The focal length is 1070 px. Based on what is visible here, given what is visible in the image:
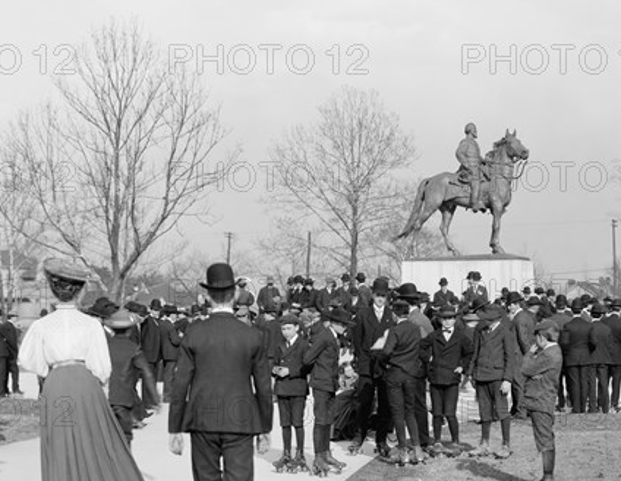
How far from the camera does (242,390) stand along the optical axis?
6.90 meters

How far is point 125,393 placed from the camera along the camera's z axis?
9779 millimetres

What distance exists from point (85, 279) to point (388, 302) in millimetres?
6943

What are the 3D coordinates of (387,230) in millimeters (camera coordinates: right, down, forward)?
(3223, -397, 44953)

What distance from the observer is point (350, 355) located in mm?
18117

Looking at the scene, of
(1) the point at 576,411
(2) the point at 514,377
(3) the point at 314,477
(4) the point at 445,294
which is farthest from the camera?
(4) the point at 445,294

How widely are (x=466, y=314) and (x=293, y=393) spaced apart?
3.01m

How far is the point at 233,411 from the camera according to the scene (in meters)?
6.84

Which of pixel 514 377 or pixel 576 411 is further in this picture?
pixel 576 411

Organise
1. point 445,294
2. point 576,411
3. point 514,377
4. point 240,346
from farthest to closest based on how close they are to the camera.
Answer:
point 445,294 → point 576,411 → point 514,377 → point 240,346

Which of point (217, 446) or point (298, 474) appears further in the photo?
point (298, 474)

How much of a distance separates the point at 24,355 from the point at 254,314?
12.1m

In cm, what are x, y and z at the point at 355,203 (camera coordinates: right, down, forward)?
(176, -147, 4229)

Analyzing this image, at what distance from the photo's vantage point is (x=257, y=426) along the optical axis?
6.89 m

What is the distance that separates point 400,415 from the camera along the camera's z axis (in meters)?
12.1

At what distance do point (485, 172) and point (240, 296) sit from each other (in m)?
12.4

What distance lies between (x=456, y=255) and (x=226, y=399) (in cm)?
2333

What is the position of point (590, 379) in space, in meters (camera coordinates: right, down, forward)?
(4.61, 2.27, 17.56)

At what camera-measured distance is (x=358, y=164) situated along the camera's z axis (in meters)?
42.8

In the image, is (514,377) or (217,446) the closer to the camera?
(217,446)

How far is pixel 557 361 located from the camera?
10559 mm

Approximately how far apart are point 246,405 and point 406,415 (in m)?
5.55

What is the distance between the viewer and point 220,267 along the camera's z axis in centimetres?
713
